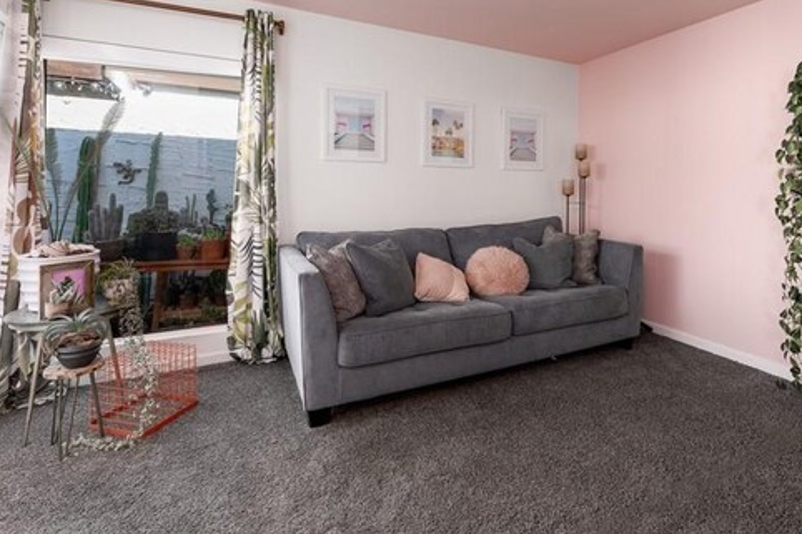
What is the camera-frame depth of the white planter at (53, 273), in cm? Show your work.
Edge pixels: (17, 270), (98, 270)
Actual span parallel to the image plane ≈ 37.3 cm
Span in the image = 98 − 17 = 81 px
Focal length ≈ 440 px
Depth = focal length × actual span ÷ span in the image = 440 × 37.3 ÷ 81 = 202.6 cm
